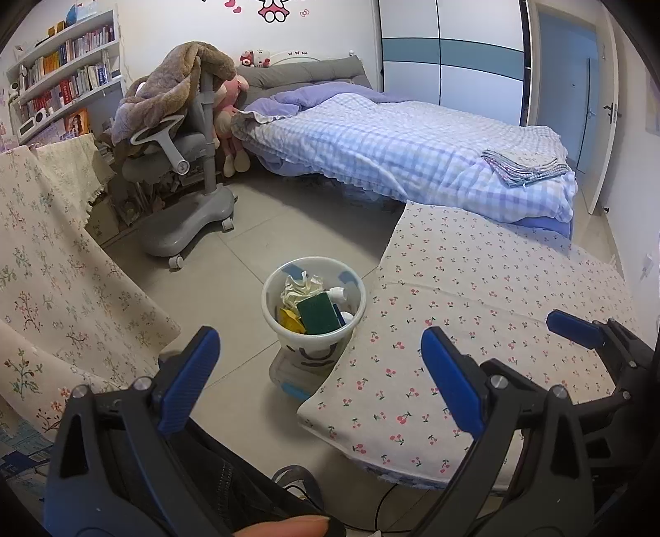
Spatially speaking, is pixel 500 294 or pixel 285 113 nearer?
pixel 500 294

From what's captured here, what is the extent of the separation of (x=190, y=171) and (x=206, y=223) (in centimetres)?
63.8

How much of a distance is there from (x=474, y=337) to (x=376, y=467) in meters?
0.235

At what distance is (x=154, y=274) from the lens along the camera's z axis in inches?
37.43

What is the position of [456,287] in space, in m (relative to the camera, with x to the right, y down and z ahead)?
(0.227, 0.035, 0.415)

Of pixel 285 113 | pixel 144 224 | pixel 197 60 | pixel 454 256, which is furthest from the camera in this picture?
pixel 285 113

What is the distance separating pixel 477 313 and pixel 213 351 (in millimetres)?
402

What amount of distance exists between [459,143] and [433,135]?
0.368 feet

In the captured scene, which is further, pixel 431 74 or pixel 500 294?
pixel 431 74

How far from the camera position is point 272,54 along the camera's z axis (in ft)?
4.788

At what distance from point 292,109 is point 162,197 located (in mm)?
1018

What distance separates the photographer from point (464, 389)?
2.90 inches

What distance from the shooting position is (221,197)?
3.960 feet

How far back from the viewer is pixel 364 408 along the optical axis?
0.283 m

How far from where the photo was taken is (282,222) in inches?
46.58

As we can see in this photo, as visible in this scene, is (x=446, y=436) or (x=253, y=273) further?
(x=253, y=273)

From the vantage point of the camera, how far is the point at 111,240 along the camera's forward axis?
1163 millimetres

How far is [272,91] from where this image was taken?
1.430 m

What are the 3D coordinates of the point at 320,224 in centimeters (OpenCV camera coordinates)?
(-4.2, -20.0, 115.3)

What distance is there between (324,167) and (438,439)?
39.02 inches

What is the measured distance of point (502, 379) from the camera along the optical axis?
0.070 metres

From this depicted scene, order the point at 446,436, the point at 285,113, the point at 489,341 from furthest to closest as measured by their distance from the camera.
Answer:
the point at 285,113, the point at 489,341, the point at 446,436

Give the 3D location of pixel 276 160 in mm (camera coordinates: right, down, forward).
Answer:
(-290, -583, 1275)
